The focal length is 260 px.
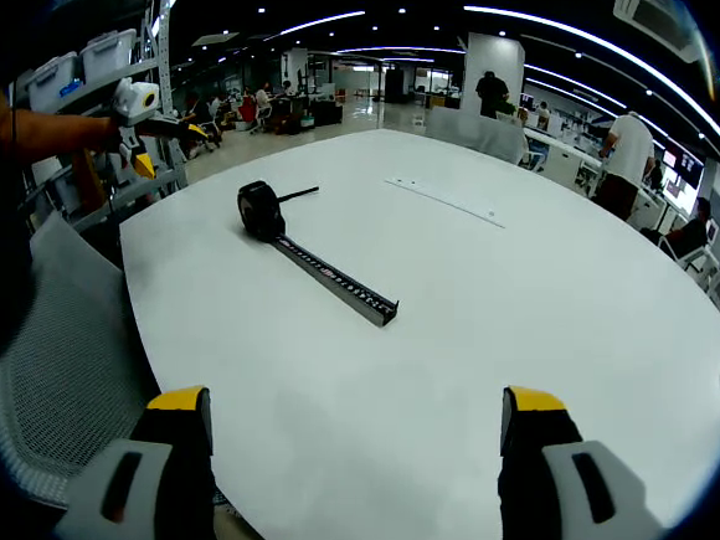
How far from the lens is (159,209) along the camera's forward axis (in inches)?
20.16

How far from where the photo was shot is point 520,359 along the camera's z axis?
24.5 centimetres

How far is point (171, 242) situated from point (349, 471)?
46.6 centimetres

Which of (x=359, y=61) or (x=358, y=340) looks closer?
(x=358, y=340)

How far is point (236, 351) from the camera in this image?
247mm

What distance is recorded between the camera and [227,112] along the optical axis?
13.994 ft

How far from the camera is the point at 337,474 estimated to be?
0.163 m

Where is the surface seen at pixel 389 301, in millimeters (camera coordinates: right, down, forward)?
(33, 35, 291)

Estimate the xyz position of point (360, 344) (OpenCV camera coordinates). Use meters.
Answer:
(0.001, 0.078, 0.266)

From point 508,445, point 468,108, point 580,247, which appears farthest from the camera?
point 468,108

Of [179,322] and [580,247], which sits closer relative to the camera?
[179,322]

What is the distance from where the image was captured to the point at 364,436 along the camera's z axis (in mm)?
191

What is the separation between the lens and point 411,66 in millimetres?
4795

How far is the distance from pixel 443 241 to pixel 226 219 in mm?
404

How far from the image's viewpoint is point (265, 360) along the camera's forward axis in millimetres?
244

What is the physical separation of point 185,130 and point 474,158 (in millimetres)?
927

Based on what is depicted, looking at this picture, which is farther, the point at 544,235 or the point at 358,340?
the point at 544,235

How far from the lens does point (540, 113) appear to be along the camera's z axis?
367.2cm

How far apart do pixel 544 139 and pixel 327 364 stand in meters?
3.210

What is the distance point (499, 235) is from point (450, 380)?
1.055 feet

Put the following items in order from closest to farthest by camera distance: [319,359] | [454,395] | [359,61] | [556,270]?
[454,395] → [319,359] → [556,270] → [359,61]

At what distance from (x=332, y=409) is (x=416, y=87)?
664.7 centimetres

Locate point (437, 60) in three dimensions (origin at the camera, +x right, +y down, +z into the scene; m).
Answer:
(1.805, -4.845, 4.414)
